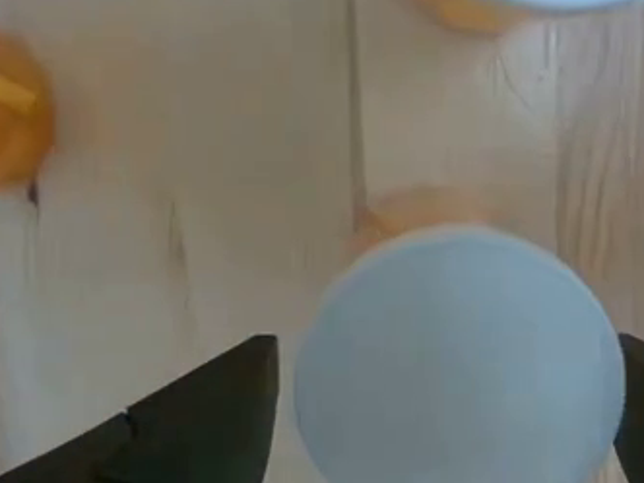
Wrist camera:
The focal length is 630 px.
(1) I'd like the distance from the camera to the spot at [458, 142]. Roughly is fine.
Solution: 140 mm
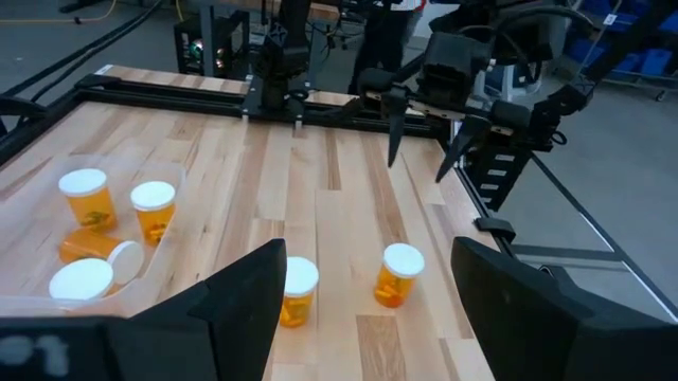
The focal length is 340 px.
(2) I'd like the distance from the camera to the spot at [535, 189]. Roughly is fine.
Solution: 2312 mm
